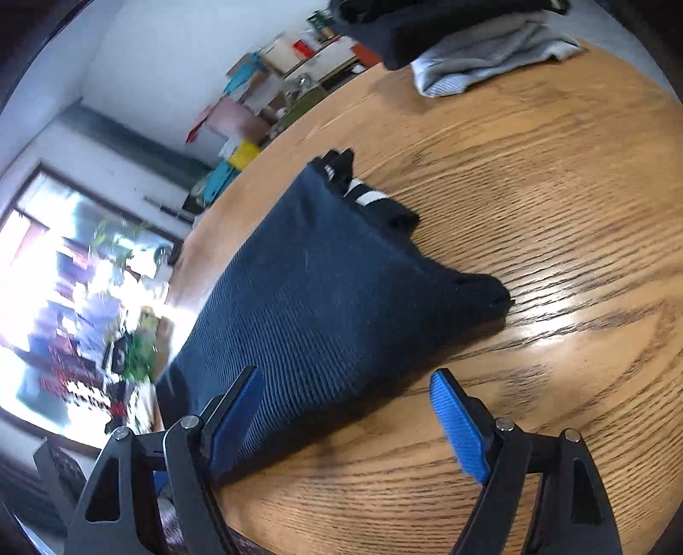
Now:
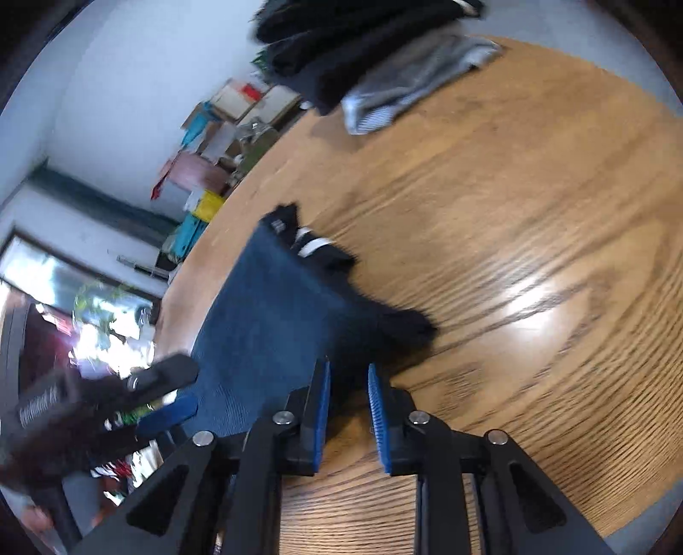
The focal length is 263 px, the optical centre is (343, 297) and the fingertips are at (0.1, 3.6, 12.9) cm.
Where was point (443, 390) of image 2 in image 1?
[503, 390]
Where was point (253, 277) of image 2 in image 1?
[293, 223]
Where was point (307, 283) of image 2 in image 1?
[364, 234]
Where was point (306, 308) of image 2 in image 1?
[358, 263]
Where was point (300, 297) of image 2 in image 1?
[351, 249]
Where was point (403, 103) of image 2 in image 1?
[479, 75]
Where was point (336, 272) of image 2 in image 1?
[397, 228]
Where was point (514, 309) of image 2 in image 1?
[586, 316]
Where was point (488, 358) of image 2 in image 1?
[553, 364]
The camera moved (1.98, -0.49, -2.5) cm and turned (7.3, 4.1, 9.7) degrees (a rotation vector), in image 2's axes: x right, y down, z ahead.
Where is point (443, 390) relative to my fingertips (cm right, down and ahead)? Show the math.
In image 1: (503, 390)
Lens distortion: too large to triangulate
Depth by eye ≈ 12.4 cm
Right of the camera ≈ 5.2 cm
Down from the camera ≈ 4.8 cm
From the fingertips = (right, down, depth) - fingertips = (5.2, 4.8, 12.4) - (0.1, 3.6, 12.9) = (5.1, 1.2, -0.5) cm
Would closing now pinch that exact spot? no
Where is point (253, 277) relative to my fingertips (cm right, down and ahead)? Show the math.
In image 1: (293, 223)
Lens distortion: too large to triangulate
Depth by eye ≈ 21.3 cm
Right of the camera ≈ -7.6 cm
Down from the camera ≈ -1.7 cm
From the fingertips = (right, down, depth) - fingertips = (-7.6, -1.7, 21.3) - (0.1, 3.6, 12.9) = (-7.7, -5.3, 8.4) cm
Would closing now pinch that exact spot? no
